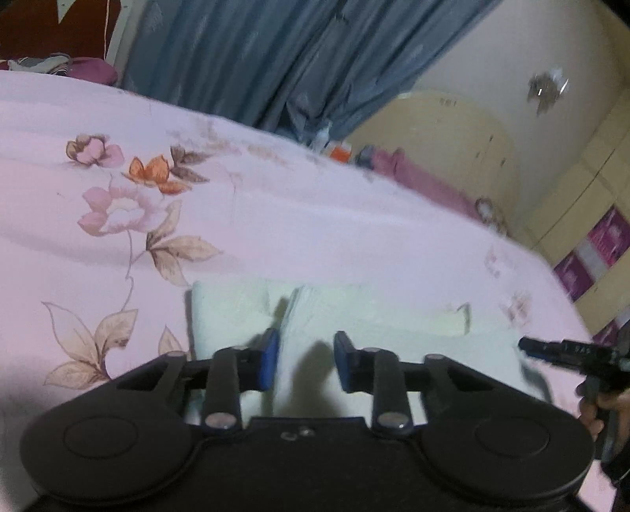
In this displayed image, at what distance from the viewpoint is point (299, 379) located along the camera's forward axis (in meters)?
0.147

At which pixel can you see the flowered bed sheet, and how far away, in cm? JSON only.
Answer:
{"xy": [276, 228], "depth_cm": 22.9}

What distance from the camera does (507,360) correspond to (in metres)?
0.287

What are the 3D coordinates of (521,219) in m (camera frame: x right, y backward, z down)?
(2.018, -2.205, -0.453)

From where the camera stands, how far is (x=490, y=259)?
1.594ft

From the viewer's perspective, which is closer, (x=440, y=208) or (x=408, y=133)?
(x=440, y=208)

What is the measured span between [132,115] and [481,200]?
7.544 ft

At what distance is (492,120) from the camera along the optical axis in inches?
56.28

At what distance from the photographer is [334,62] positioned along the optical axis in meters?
1.106

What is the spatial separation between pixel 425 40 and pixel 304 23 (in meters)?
0.607

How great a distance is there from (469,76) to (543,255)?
1814 mm

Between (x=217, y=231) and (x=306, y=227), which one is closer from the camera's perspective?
(x=217, y=231)

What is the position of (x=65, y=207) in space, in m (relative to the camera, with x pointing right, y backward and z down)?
(-0.152, -0.134, -0.038)

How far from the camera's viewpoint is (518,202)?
2022mm

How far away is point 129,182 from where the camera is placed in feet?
0.558

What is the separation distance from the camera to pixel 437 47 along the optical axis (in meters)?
1.060

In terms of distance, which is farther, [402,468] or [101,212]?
[101,212]

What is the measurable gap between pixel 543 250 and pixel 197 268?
115.81 inches

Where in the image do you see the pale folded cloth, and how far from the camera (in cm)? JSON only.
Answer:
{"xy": [236, 311], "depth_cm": 15.9}
